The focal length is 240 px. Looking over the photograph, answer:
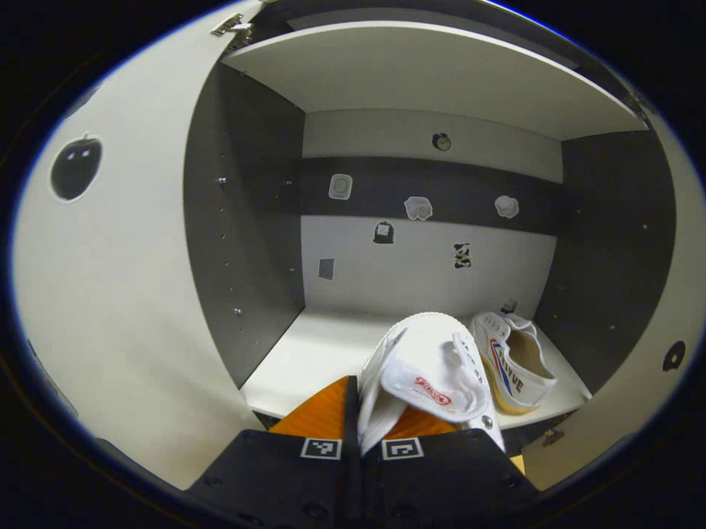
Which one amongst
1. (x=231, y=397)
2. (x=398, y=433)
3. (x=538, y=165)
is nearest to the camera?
(x=398, y=433)

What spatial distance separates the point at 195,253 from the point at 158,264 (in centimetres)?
4.6

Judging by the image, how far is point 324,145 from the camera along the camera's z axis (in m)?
0.34

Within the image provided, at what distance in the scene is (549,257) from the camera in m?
0.34

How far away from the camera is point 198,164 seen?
14.8cm

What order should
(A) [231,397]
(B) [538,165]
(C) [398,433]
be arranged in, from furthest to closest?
1. (B) [538,165]
2. (A) [231,397]
3. (C) [398,433]

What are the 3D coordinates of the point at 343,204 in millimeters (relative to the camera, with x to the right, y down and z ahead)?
(-16, -113, 377)

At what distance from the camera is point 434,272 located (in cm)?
39.3

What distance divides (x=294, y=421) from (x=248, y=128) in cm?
29.6

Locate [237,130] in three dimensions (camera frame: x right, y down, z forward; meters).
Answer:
(-0.122, -0.158, 0.185)

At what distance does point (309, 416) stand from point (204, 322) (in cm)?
13.9

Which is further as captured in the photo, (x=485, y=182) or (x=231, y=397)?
(x=485, y=182)

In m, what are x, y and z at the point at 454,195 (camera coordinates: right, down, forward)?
(0.161, -0.127, 0.338)

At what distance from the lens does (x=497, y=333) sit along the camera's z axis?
0.26m

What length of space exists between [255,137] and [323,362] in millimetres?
345

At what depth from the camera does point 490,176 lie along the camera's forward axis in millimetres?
312

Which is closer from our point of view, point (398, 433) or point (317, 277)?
point (398, 433)

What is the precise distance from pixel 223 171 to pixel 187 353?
0.19m

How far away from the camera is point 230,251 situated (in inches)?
8.67

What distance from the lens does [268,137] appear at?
0.814ft

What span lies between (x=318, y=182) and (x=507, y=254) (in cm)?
36.2

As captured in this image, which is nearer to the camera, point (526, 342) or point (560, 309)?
point (526, 342)

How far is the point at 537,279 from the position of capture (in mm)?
356
